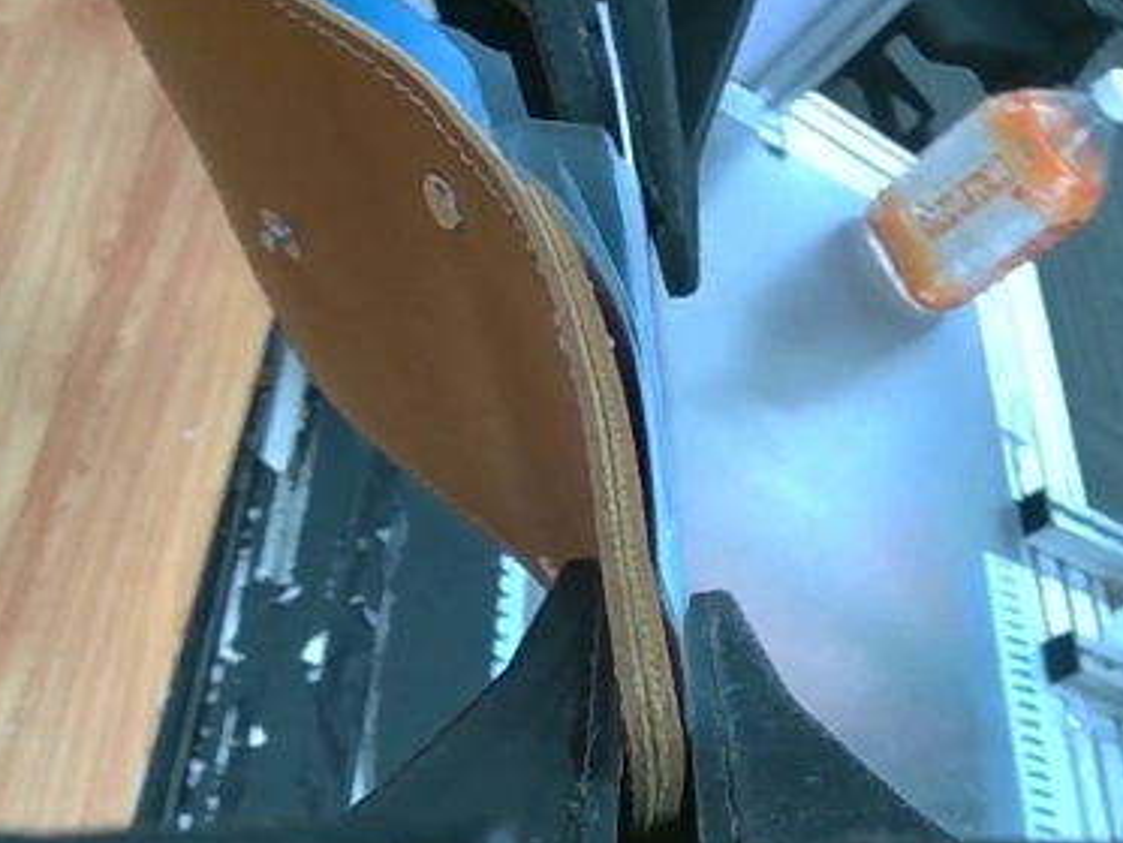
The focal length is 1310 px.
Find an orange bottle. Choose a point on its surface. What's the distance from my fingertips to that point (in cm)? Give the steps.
Where the fingertips would meet: pixel (667, 597), depth ≈ 14.9 cm
Orange bottle: pixel (1001, 188), depth ≈ 85.4 cm
Forward = object depth − fingertip depth = 85.4 − 14.9 = 70.5 cm
Right of the fingertips ≈ 21.6 cm
Down from the fingertips ≈ -18.1 cm
Total distance = √(forward² + right² + down²) = √(70.5² + 21.6² + (-18.1)²) = 75.9 cm
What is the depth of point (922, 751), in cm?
71.3
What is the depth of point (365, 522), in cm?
55.8
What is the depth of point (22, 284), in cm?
51.3
